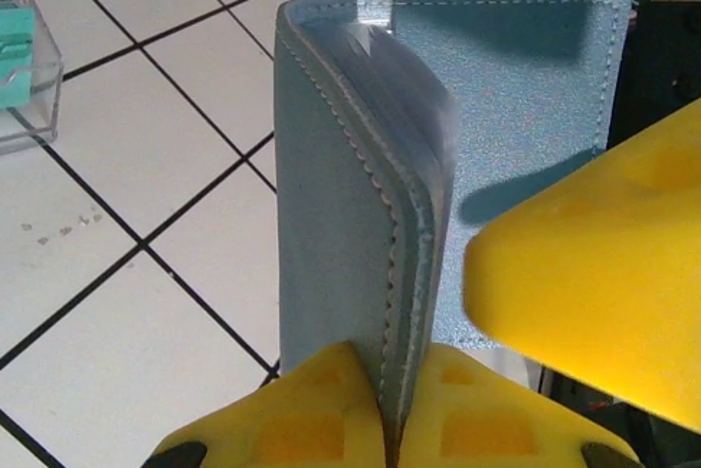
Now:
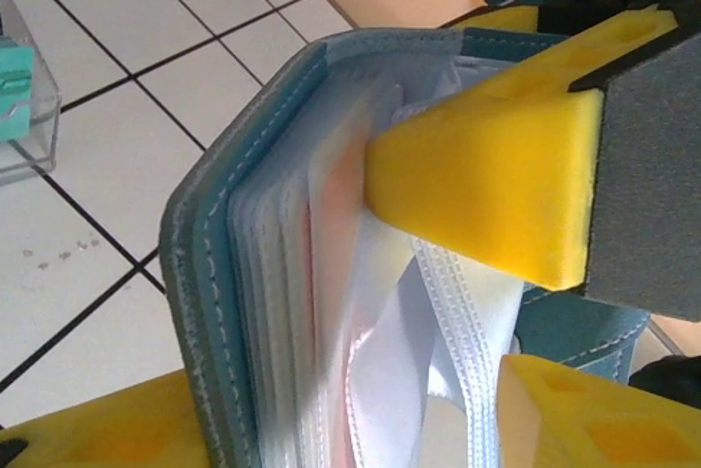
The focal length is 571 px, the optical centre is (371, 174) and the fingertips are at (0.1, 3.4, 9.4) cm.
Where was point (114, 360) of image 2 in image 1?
[116, 340]
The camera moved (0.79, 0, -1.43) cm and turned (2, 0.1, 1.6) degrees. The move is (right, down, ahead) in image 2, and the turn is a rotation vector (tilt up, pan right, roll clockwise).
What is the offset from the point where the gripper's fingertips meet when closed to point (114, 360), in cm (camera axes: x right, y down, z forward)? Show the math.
Match in image 1: (116, 340)
Lens distortion: small
With the camera's turn undone = (116, 340) rotated by (-2, -0.1, -1.6) degrees = (117, 369)
Shift in y = 369 − 360 = 9 px, too small to triangulate
Depth by eye ≈ 28.0 cm
Right of the camera = (x − centre x) × depth / focal length = (114 − 371) × 28.0 / 571 = -12.6 cm
Down from the camera = (y − centre y) × depth / focal length = (360 − 174) × 28.0 / 571 = 9.1 cm
Offset = (right, down, depth) − fingertips = (-12.6, 9.1, 28.0) − (0.1, 3.4, 9.4) = (-12.7, 5.7, 18.6) cm
Between the fingers? no
